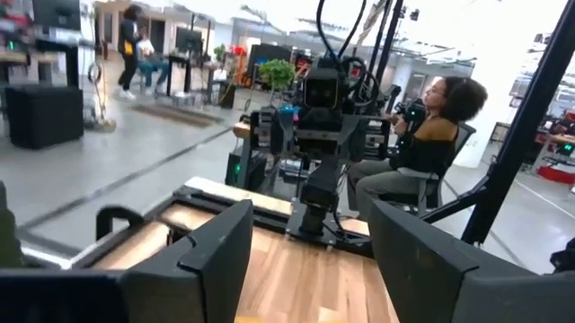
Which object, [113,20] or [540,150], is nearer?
[113,20]

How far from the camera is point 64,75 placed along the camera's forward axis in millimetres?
3620

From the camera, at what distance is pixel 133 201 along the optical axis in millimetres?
2303

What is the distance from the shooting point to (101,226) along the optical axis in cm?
61.6

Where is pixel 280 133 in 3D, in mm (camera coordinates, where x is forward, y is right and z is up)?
(374, -11, 39)

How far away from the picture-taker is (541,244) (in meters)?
2.899

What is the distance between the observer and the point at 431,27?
4.508 meters

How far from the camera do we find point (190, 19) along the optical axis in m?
4.717

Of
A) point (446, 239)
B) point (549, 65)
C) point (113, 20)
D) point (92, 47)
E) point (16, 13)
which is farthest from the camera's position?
point (113, 20)

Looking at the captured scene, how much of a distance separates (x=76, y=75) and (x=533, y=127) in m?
4.486

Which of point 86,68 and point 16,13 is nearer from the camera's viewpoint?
point 16,13

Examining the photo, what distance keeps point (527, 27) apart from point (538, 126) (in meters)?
5.090

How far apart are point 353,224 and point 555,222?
421.3 centimetres

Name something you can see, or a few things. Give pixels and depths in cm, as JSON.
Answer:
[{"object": "seated person", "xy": [422, 147], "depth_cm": 176.5}]

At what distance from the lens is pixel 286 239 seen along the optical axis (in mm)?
713

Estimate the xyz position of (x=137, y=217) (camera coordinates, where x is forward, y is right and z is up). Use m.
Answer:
(0.621, -0.327, -0.115)

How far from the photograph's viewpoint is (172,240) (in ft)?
1.880

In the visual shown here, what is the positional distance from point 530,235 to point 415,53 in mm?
3024
